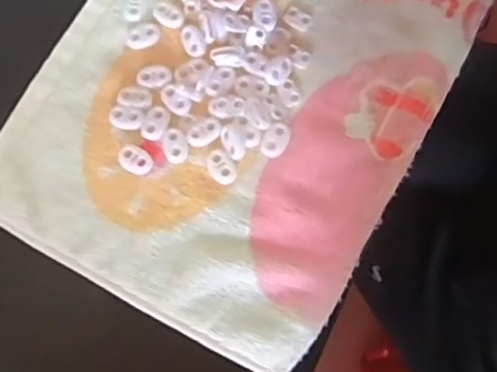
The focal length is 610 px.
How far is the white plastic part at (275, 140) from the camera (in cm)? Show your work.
Endpoints: (275, 122), (275, 157)
Physical span ≈ 2.1 cm
Span in the image = 157 − 122 = 35 px
Distance from the camera = focal length × physical span / span in the image = 610 × 2.1 / 35 = 36.6 cm
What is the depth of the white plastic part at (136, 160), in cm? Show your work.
Endpoints: (118, 161), (154, 161)
Physical span ≈ 2.2 cm
Span in the image = 154 − 118 = 36 px
Distance from the camera = focal length × physical span / span in the image = 610 × 2.2 / 36 = 37.3 cm
